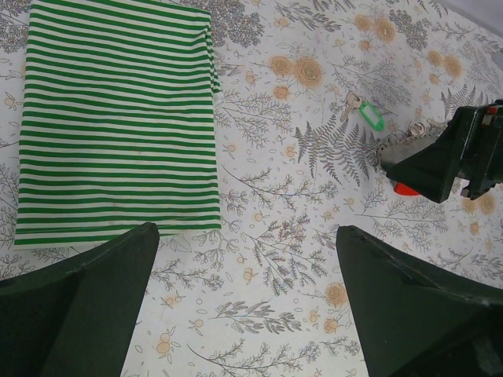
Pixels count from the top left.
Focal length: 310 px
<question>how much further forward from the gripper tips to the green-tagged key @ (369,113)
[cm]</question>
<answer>29.2 cm</answer>
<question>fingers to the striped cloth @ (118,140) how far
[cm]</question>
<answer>23.3 cm</answer>
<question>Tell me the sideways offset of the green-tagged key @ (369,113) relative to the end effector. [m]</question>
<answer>Right by 0.174 m</answer>
